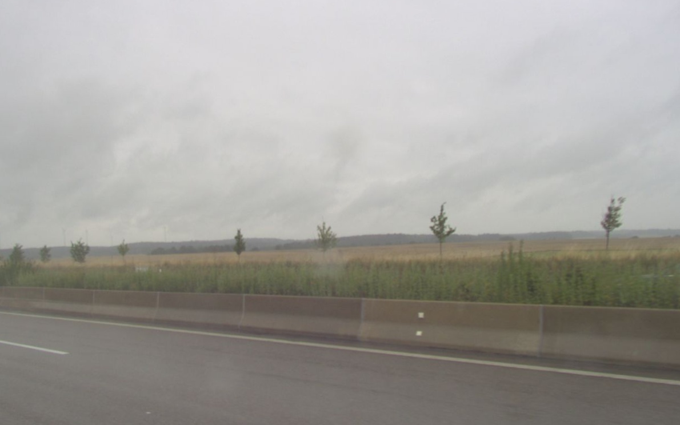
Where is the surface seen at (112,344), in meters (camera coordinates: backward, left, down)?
(-11.10, 4.66, 2.61)

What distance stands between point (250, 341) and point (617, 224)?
26792 millimetres

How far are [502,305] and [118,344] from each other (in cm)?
754

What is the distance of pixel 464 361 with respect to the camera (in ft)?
33.8

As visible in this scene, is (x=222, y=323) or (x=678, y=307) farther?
(x=222, y=323)

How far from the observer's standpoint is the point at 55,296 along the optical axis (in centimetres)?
1935

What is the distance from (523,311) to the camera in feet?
32.7

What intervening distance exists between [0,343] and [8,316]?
31.6 ft

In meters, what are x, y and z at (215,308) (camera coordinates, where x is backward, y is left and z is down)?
(-14.36, 3.22, 2.39)

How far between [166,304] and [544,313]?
10119 mm

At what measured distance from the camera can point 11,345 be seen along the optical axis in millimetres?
10777

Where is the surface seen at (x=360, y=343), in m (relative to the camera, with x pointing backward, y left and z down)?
(-11.48, -0.39, 2.57)

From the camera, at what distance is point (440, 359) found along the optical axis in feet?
32.0

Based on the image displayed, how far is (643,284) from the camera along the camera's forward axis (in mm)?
9676

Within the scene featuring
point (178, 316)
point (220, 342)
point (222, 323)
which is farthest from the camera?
point (178, 316)

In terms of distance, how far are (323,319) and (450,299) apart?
273cm

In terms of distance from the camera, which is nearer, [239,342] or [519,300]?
[519,300]

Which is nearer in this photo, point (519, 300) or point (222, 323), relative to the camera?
point (519, 300)

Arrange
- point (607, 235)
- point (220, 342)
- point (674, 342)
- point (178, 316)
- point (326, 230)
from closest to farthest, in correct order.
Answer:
point (674, 342) < point (220, 342) < point (178, 316) < point (607, 235) < point (326, 230)

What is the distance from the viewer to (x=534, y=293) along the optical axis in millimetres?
10682

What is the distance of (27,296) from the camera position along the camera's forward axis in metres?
20.5

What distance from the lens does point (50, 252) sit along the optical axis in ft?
244

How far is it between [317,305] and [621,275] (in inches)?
228
